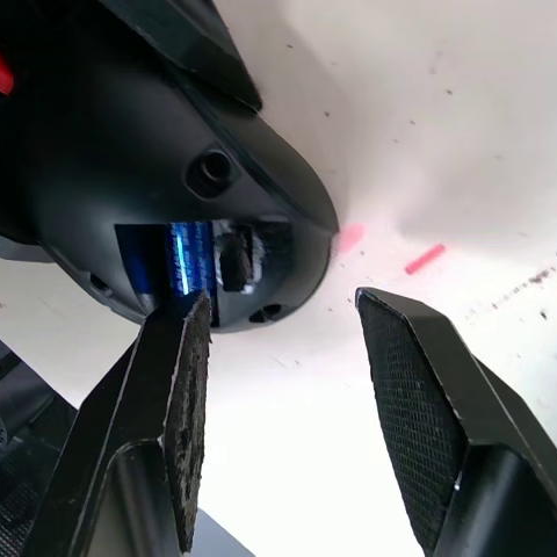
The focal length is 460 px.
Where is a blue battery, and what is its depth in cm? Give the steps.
Location: (190, 267)
Edges: (167, 260), (212, 260)
Apparent size = 212 - 167 = 45 px
Physical size: about 1.1 cm
Depth = focal length * physical size / apparent size = 460 * 1.1 / 45 = 11.2 cm
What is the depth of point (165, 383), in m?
0.07
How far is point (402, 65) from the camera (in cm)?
10.6
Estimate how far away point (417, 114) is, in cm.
11.0
